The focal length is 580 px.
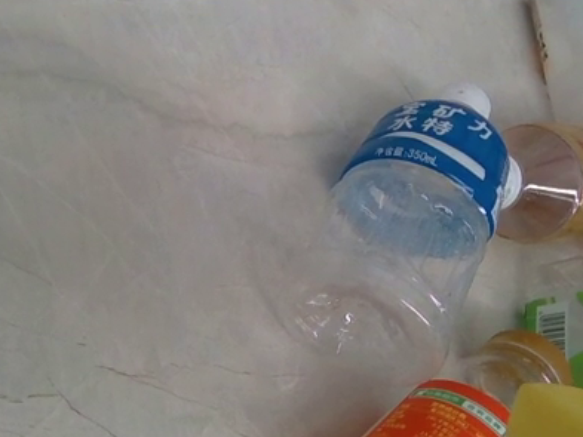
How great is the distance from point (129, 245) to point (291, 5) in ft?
0.56

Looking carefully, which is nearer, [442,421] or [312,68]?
[442,421]

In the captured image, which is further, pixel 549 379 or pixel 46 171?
pixel 549 379

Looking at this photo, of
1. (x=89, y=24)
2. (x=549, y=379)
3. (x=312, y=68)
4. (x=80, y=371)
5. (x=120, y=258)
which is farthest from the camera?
(x=312, y=68)

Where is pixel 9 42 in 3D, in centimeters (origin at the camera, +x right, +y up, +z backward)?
(-10.5, 6.6, -20.3)

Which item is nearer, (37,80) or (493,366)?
(37,80)

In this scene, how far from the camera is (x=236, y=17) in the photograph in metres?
0.28

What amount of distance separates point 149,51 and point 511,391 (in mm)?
214

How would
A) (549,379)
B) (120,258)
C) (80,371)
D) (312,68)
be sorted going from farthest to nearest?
(312,68)
(549,379)
(120,258)
(80,371)

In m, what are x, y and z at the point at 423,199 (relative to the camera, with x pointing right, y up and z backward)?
(0.051, 0.008, -0.239)

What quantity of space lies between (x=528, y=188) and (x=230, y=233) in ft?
0.54

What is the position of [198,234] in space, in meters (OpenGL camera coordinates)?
(-0.037, -0.006, -0.231)

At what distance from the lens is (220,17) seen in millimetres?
274

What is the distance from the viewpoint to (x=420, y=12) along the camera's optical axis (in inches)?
15.16

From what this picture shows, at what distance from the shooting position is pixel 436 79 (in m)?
0.37

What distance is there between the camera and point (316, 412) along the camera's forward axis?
242mm

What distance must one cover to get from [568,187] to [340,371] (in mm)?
152

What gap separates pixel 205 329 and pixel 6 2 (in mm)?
147

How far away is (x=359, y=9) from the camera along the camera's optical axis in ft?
1.13

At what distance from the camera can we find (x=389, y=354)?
0.729 ft

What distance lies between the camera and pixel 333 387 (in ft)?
0.82

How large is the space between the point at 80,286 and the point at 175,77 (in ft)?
0.33

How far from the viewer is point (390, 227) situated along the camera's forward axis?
0.758ft
